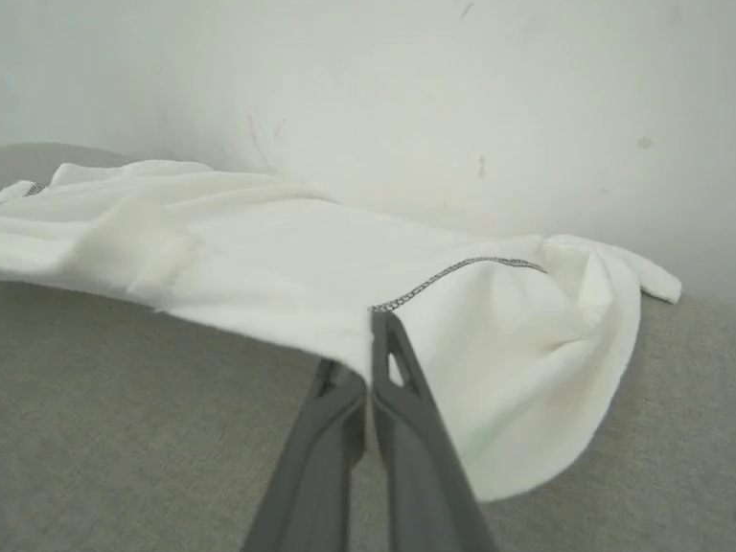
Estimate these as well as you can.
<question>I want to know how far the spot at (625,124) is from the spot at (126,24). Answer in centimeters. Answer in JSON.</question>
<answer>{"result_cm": 50.7}</answer>
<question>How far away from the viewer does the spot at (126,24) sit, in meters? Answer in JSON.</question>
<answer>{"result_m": 0.500}</answer>
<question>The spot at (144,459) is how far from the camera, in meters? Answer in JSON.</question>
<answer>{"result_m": 0.199}</answer>
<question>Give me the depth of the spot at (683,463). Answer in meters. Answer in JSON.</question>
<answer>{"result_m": 0.196}</answer>
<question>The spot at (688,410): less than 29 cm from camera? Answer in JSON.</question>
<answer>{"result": true}</answer>
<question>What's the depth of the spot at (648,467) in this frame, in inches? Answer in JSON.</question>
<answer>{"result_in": 7.7}</answer>
